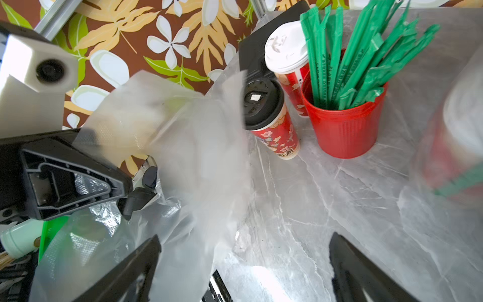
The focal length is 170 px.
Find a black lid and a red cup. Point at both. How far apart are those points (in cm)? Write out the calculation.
Black lid: pixel (264, 95), depth: about 26.4 cm
Red cup: pixel (346, 129), depth: about 25.0 cm
Difference in the image plane: about 13.0 cm
Depth difference = 26.4 - 25.0 = 1.4 cm
Distance = sqrt(difference in the image plane^2 + depth difference^2) = sqrt(13.0^2 + 1.4^2) = 13.1 cm
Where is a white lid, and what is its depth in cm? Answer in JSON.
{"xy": [285, 47], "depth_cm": 27.7}
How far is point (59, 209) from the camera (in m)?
0.149
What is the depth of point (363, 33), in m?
0.210
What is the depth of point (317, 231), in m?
0.313
